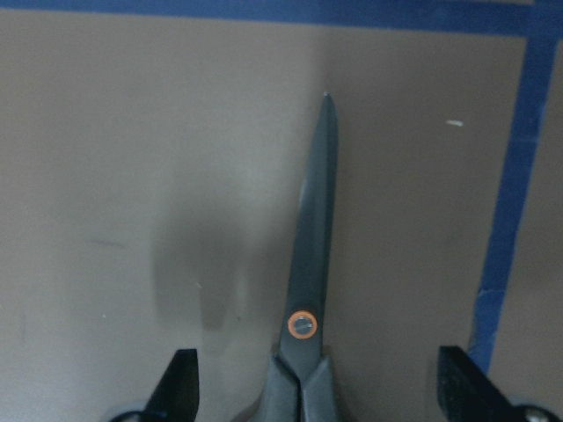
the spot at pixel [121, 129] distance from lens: 5.7 inches.
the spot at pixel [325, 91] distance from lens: 5.4 inches.
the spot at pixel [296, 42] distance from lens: 5.3 inches.
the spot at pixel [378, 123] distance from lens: 5.4 inches.
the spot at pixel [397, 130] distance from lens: 5.5 inches.
